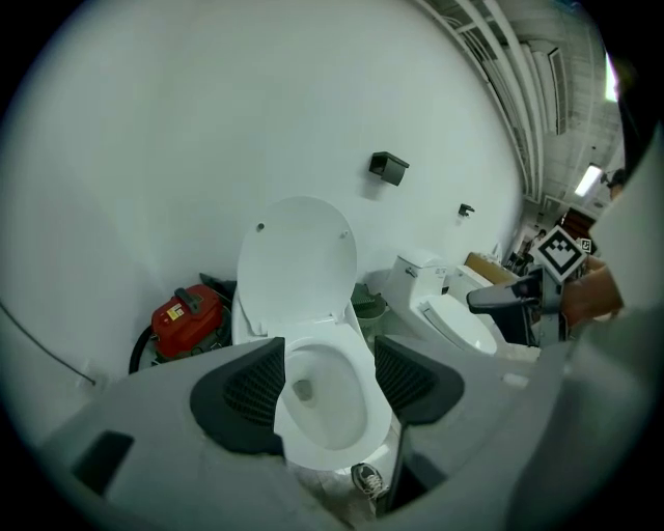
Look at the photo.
[request] How distant is the surface at (457,283) from the surface at (438,307), in centimetres? Roughly is fine.
[reply] approx 109 centimeters
[request] How far away does the surface at (457,283) sit from the point where this was shot, in centimetres? Roughly is fine.
[reply] Depth: 147 centimeters.
[request] How far away does the surface at (217,341) sit from the point where this was shot, in centimetres? Roughly is fine.
[reply] Depth: 44 centimeters.
[request] In three-dimensional space, how far apart are the surface at (392,205) and the surface at (268,266), in centimetres? Roughly is fine.
[reply] ~84 centimeters
[request] If I'm looking through this camera, how far away is the surface at (268,266), in centimetres? Roughly is fine.
[reply] I'd estimate 42 centimeters.
[request] Tell me the distance between the camera and the surface at (451,338). Give it in centimetres. Roughly is fine.
[reply] It's roughly 59 centimeters from the lens.
